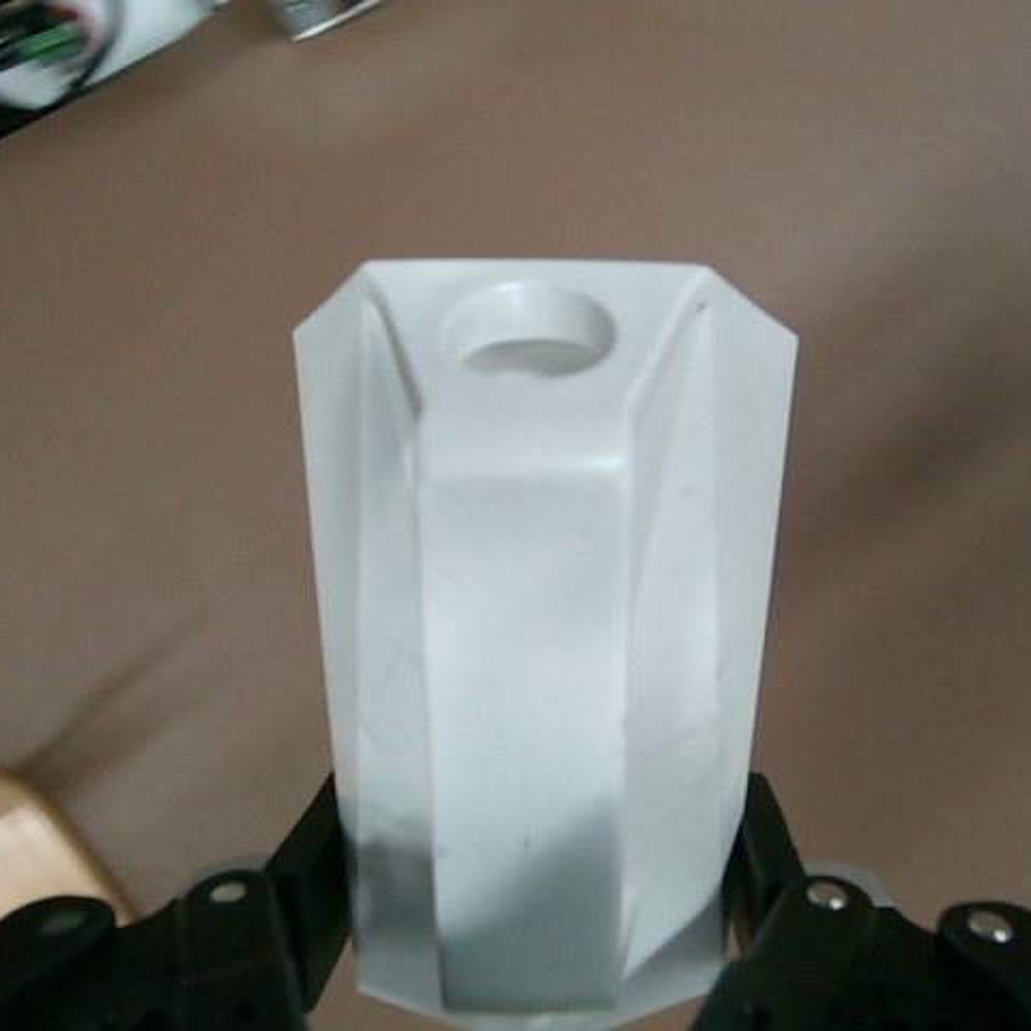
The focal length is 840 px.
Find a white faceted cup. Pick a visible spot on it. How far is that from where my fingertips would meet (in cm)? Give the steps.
Where the fingertips would meet: pixel (547, 839), depth ≈ 16.4 cm
White faceted cup: pixel (553, 669), depth ≈ 9.8 cm
Ahead = object depth - fingertip depth = 9.8 - 16.4 = -6.6 cm
Right of the fingertips ≈ 0.5 cm
Down from the fingertips ≈ -4.5 cm
Straight-line distance = sqrt(ahead^2 + right^2 + down^2) = sqrt((-6.6)^2 + 0.5^2 + (-4.5)^2) = 8.0 cm
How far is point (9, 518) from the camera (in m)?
0.48
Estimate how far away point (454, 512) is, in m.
0.09
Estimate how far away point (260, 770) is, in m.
0.49
